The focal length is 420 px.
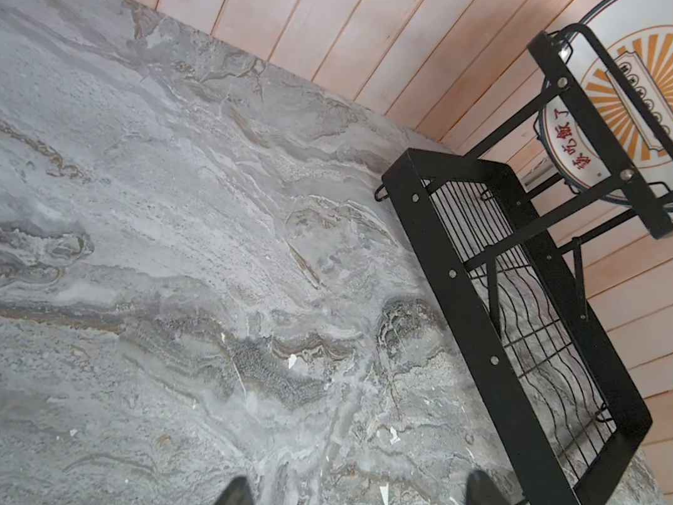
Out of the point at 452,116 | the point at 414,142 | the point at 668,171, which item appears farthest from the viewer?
the point at 452,116

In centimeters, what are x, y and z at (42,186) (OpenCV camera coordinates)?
(-21.2, -4.4, 31.9)

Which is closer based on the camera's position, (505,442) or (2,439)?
(2,439)

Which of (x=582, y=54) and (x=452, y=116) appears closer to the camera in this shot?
(x=582, y=54)

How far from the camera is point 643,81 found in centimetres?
35.4

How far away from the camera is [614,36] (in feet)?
1.20

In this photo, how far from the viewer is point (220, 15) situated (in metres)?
0.52

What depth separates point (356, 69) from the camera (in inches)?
24.23

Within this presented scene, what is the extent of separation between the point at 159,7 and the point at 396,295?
41.3 cm

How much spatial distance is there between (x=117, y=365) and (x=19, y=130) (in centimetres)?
18.4

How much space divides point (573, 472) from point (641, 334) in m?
0.37

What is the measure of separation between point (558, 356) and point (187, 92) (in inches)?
22.26

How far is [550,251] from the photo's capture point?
0.64m

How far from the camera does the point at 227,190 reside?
0.41 metres

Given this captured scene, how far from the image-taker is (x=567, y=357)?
0.60 meters

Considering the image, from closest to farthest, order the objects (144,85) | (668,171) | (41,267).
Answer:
(41,267)
(668,171)
(144,85)

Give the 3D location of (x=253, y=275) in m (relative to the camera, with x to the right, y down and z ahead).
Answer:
(-0.074, 0.020, 0.384)

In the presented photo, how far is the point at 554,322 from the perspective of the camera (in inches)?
24.31

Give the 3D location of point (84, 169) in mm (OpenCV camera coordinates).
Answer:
(-196, -60, 343)

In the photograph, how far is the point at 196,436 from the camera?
11.65 inches

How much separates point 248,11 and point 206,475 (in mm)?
478

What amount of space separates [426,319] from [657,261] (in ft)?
1.71
